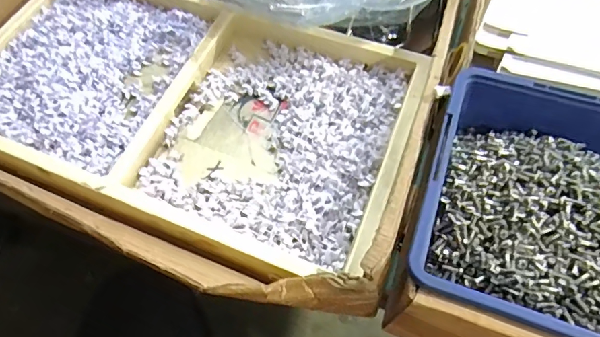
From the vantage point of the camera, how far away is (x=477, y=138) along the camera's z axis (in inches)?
11.16

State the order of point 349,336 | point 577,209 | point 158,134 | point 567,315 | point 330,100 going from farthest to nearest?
1. point 349,336
2. point 330,100
3. point 158,134
4. point 577,209
5. point 567,315

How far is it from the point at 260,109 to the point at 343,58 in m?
0.080

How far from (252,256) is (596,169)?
0.640ft

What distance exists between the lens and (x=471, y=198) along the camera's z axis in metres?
0.248

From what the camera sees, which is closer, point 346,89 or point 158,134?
point 158,134

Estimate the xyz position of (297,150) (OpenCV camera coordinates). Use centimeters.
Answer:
(-0.3, -1.2, 29.6)

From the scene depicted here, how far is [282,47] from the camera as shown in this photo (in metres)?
0.356

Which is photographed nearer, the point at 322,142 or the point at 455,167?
the point at 455,167

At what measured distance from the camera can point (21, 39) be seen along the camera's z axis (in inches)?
12.68

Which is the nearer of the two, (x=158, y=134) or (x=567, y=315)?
(x=567, y=315)

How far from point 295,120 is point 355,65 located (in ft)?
0.250

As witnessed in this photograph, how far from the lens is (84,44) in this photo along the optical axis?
0.319m

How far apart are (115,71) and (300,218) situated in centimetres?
18.7

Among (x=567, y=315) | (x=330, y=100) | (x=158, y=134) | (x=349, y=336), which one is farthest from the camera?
(x=349, y=336)

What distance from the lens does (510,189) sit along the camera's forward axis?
25.4cm

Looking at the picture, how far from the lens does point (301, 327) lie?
968 mm

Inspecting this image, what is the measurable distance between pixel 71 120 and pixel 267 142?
13.9 cm

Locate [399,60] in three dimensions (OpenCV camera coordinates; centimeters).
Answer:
(7.1, -7.9, 34.3)

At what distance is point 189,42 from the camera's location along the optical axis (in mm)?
347

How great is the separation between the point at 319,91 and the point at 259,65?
54mm

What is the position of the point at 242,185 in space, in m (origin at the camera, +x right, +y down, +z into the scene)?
(-0.039, 0.011, 0.282)

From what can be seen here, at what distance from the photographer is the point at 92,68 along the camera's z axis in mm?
311
